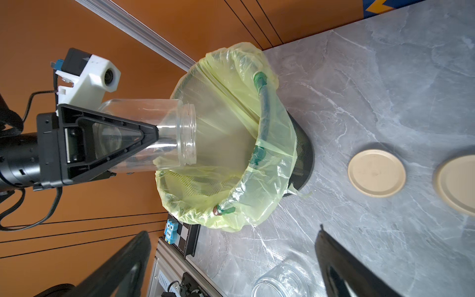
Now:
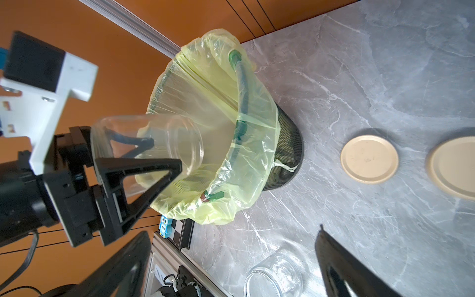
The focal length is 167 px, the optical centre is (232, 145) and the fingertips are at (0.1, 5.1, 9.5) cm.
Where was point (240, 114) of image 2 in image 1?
[260, 141]
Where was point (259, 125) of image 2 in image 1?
[277, 152]
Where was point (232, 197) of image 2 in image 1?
[242, 213]
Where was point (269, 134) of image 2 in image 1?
[286, 160]
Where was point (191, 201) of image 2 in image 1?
[203, 211]
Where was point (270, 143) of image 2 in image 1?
[285, 169]
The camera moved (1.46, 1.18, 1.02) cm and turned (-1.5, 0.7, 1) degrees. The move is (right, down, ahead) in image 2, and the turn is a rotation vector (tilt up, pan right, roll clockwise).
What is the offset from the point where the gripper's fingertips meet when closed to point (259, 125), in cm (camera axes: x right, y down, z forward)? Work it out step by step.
In image 1: (277, 152)
Lens distortion: small, but non-square pixels can throw off triangulation
Depth by eye: about 16.4 cm
Right of the camera: about 2.6 cm
Down from the camera: about -1.8 cm
From the fingertips = (right, down, depth) - fingertips = (2.6, -1.8, 16.4) - (0.1, 5.1, 9.5) = (2.5, -6.9, 6.9) cm
Between the fingers? no
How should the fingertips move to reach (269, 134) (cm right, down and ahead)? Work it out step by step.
In image 1: (286, 160)
Lens distortion: small, but non-square pixels can throw off triangulation
Depth by eye: about 16.9 cm
Right of the camera = (x - centre x) * depth / focal length = (269 - 232) * 16.9 / 167 = 3.7 cm
Down from the camera = (y - centre y) * depth / focal length = (134 - 145) * 16.9 / 167 = -1.1 cm
From the fingertips = (right, down, depth) - fingertips = (3.7, -1.1, 16.9) - (0.1, 5.1, 9.5) = (3.6, -6.2, 7.4) cm
Between the fingers? no
